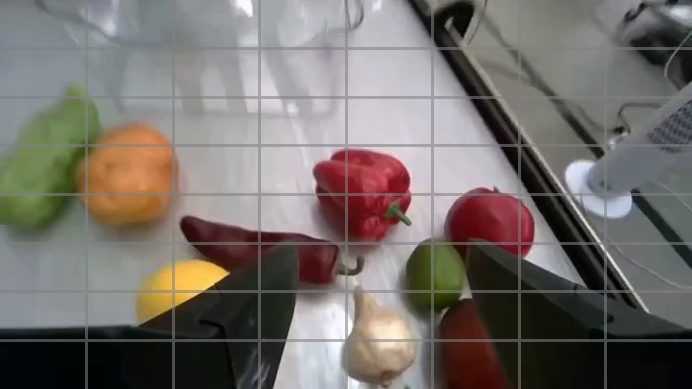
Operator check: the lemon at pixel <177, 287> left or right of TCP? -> left
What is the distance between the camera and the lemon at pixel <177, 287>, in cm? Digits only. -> 23.4
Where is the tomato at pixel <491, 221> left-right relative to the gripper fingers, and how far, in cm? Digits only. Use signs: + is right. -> 10.6
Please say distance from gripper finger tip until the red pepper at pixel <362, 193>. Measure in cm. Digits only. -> 17.7
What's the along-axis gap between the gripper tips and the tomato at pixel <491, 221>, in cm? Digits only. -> 16.2
